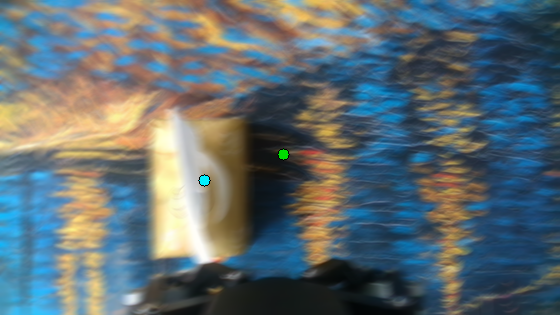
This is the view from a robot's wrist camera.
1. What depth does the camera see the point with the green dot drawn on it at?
427 mm
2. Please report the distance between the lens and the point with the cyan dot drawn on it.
359 mm
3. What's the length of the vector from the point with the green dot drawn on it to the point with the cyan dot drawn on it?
102 mm
